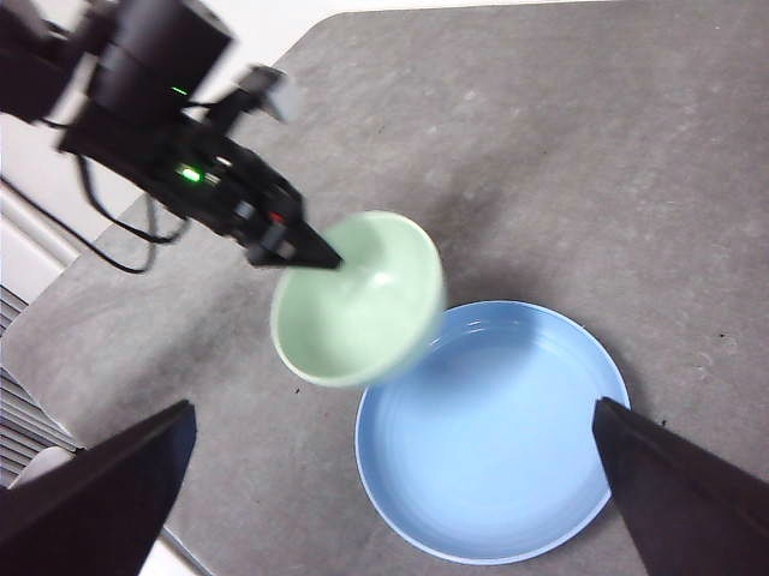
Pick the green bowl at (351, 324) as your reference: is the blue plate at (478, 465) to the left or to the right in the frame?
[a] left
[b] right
[b] right
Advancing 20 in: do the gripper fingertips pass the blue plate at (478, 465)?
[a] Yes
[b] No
[a] Yes
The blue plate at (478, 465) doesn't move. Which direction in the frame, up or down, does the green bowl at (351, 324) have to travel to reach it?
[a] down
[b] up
[a] down
